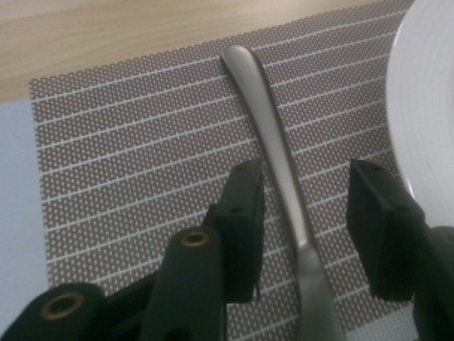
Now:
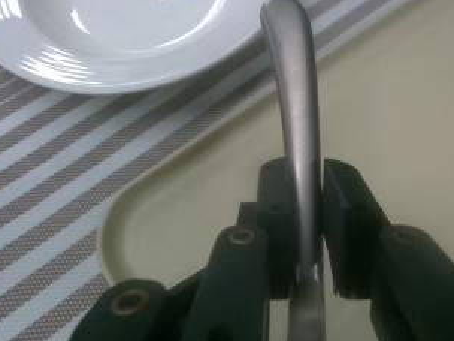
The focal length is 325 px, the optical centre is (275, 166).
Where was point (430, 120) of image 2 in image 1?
out of view
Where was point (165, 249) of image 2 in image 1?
out of view
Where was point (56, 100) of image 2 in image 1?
hidden
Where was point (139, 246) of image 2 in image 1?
out of view
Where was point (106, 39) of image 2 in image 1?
out of view
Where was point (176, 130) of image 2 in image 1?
out of view
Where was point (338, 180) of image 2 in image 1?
on the gripper
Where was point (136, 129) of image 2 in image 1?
out of view
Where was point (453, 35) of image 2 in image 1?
out of view
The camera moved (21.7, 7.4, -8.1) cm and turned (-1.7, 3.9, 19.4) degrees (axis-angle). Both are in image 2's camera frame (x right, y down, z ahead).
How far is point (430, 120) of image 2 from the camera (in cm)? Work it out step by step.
Same point in image 1: out of view, so can't triangulate
Depth by eye ≈ 19.9 cm
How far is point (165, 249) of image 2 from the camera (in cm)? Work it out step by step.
Same point in image 1: out of view, so can't triangulate
Depth by eye ≈ 17.4 cm
